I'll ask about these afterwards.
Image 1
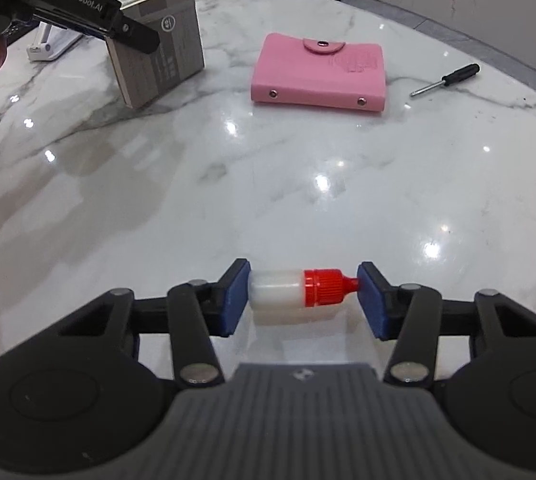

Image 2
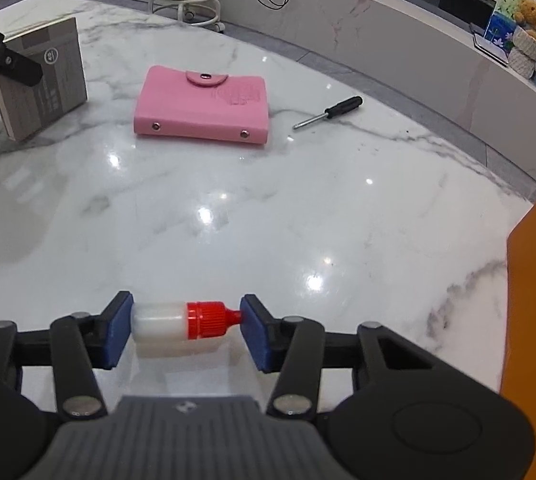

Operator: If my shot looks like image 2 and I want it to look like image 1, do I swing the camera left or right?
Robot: left
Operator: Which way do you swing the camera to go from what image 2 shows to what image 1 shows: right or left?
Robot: left
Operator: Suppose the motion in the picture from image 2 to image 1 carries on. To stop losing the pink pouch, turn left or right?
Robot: right
